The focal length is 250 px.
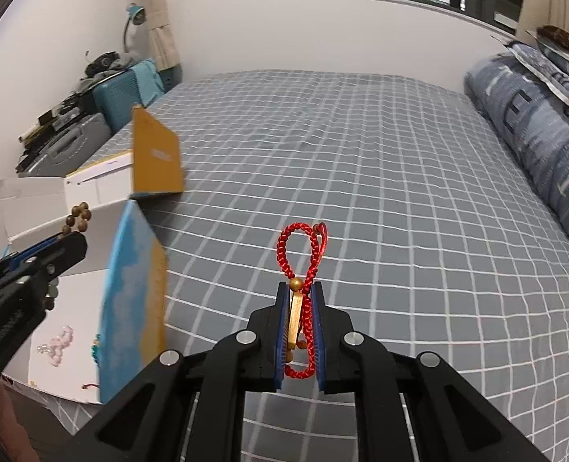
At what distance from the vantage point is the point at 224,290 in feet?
0.979

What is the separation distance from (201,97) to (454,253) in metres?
1.037

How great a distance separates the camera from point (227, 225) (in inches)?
15.19

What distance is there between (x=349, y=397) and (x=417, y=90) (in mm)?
1014

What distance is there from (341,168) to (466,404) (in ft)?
1.588

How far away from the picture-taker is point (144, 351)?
0.202 meters

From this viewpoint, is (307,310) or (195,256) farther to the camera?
(195,256)

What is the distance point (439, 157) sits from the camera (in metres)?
0.508

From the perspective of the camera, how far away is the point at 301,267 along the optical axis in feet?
1.040

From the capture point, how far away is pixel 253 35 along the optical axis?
0.857 metres

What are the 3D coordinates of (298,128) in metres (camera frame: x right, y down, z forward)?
(0.035, -0.284, 0.639)

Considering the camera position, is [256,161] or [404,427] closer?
[404,427]

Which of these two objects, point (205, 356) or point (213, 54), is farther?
point (213, 54)

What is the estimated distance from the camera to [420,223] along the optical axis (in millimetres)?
360

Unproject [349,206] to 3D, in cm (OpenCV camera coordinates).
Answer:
(10.8, -4.2, 40.0)

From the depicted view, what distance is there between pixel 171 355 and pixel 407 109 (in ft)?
2.894

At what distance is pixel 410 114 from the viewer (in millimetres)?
667
